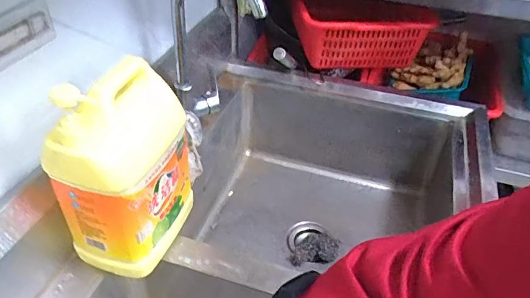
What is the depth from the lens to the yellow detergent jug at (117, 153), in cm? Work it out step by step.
Edges: (128, 55), (128, 277)
Real size parallel to the image plane ≈ 32.1 cm
Size in pixels = 277 - 55 = 222 px
Focal length ≈ 420 px
Distance = focal length × real size / size in pixels = 420 × 32.1 / 222 = 60.7 cm
